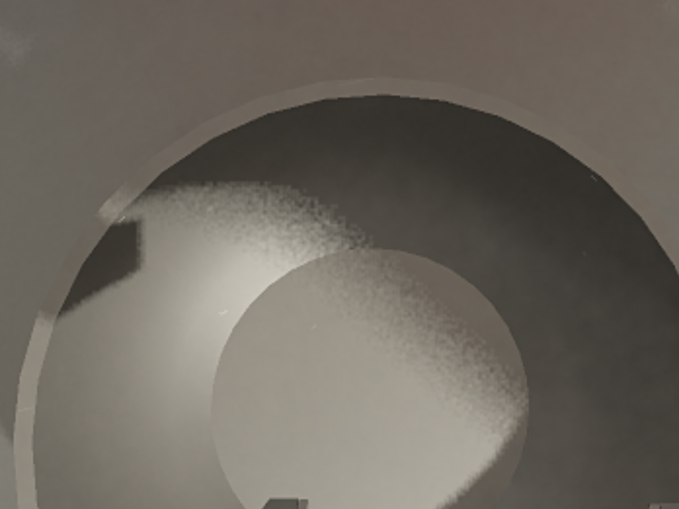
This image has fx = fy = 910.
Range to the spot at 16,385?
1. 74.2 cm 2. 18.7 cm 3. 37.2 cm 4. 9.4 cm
2
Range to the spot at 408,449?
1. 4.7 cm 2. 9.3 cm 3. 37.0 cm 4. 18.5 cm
4
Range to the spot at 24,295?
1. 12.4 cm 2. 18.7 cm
2
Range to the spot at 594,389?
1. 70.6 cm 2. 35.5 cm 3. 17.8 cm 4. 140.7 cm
3
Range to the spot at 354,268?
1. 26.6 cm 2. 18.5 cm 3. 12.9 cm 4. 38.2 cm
2
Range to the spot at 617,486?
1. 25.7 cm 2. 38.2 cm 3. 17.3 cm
3
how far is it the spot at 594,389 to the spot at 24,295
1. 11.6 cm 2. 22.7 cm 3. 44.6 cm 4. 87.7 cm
1
